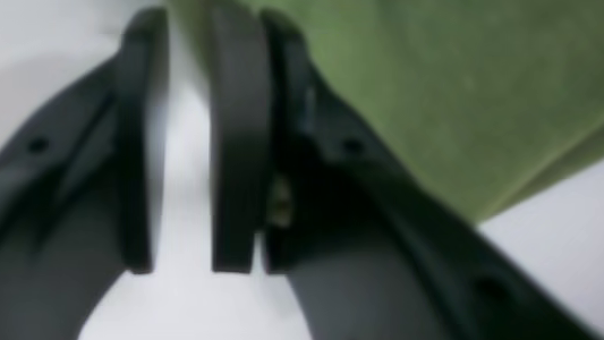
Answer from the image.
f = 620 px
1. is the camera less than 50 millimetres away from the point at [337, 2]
no
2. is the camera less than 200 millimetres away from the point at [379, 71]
yes
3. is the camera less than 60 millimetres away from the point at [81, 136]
no
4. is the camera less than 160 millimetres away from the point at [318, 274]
yes
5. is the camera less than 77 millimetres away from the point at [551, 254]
no
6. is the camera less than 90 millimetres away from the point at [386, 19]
no
